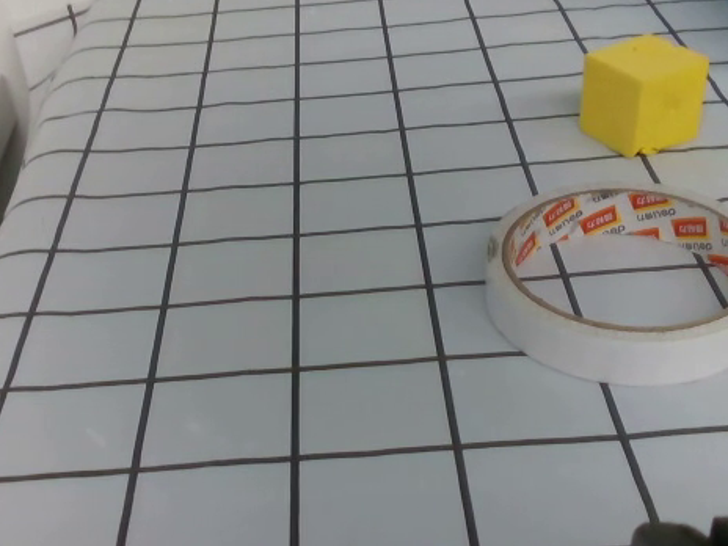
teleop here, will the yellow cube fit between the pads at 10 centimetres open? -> Yep
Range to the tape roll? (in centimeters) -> 31.3 centimetres
